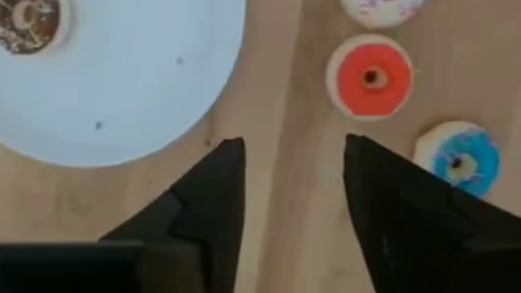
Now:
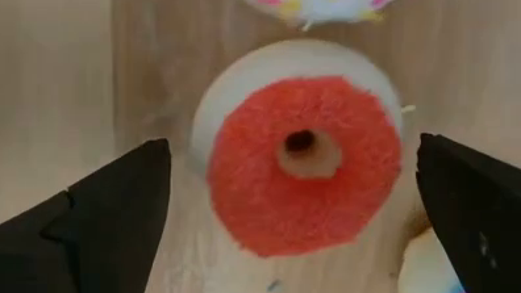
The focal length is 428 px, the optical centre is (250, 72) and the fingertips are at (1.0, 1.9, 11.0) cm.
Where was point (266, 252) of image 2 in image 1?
[357, 113]
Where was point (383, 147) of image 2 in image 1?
[404, 75]
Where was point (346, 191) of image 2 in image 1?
[389, 92]
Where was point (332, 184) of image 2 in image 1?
[383, 90]
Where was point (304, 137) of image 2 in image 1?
[372, 73]
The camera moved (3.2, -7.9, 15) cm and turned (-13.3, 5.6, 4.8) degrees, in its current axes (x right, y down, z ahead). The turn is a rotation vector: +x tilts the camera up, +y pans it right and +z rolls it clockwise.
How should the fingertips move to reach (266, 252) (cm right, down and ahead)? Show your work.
In image 1: (357, 113)
Lens distortion: small
Without the rotation = (357, 113) rotated by (13.3, -5.6, -4.8) degrees = (313, 6)
Shift in y = 6 - 252 = -246 px
Pixels from centre = 6 - 72 = -66 px
Depth = (focal length · move down - pixels from centre · move ahead) / shift = (428 · (-7.9) - (-66) · 15) / (-246) = (-3381.2 - (-990)) / (-246) = -2391.2 / (-246) = 9.7 cm
Right of the camera = (x - centre x) · depth / focal length = (266 - 250) · 9.7 / 428 = 0.4 cm
Down from the camera = (y - centre y) · depth / focal length = (252 - 72) · 9.7 / 428 = 4.1 cm
From the fingertips = (right, down, depth) - fingertips = (0.4, 4.1, 9.7) - (1.0, 1.9, 11.0) = (-0.6, 2.2, -1.3) cm
Between the fingers? maybe
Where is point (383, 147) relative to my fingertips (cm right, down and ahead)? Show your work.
In image 1: (404, 75)
Lens distortion: small
Without the rotation = (404, 75) rotated by (13.3, -5.6, -4.8) degrees = (357, -36)
Shift in y = -36 - 147 = -183 px
Pixels from centre = -36 - 72 = -108 px
Depth = (focal length · move down - pixels from centre · move ahead) / shift = (428 · (-7.9) - (-108) · 15) / (-183) = (-3381.2 - (-1620)) / (-183) = -1761.2 / (-183) = 9.6 cm
Right of the camera = (x - centre x) · depth / focal length = (383 - 250) · 9.6 / 428 = 3.0 cm
Down from the camera = (y - centre y) · depth / focal length = (147 - 72) · 9.6 / 428 = 1.7 cm
From the fingertips = (right, down, depth) - fingertips = (3.0, 1.7, 9.6) - (1.0, 1.9, 11.0) = (2.0, -0.2, -1.4) cm
Between the fingers? yes
